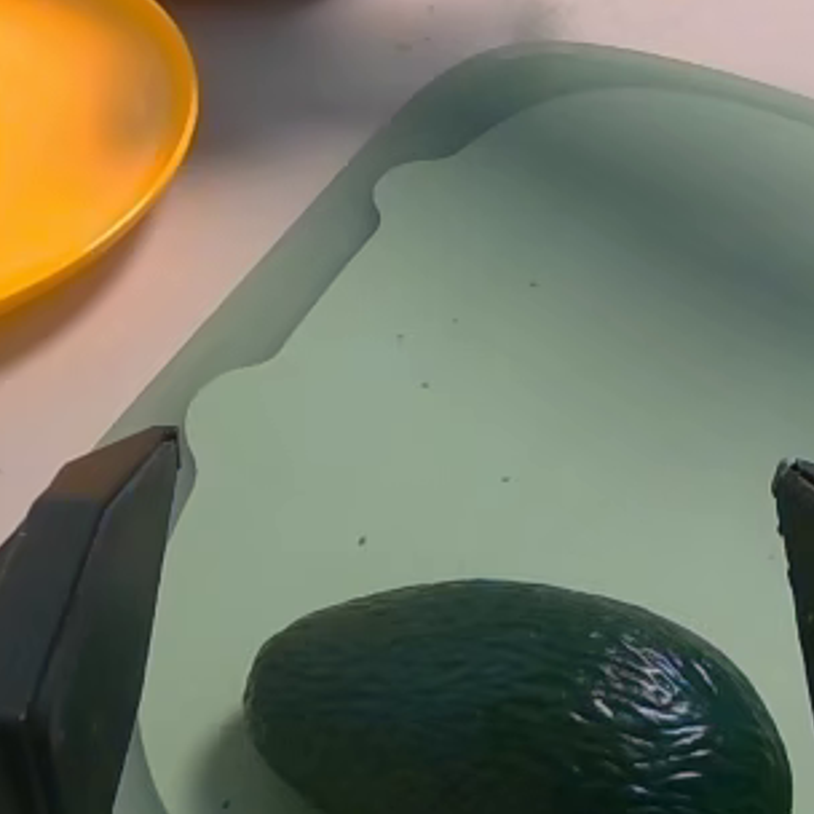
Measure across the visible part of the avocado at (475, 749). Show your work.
True span ~ 9.0 cm
Opposite edges: (253, 741), (788, 761)
Span in the image = sqrt((788 - 253)**2 + (761 - 741)**2) = 535 px
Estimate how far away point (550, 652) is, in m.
0.162
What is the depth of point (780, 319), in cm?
30.1
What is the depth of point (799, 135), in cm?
36.0
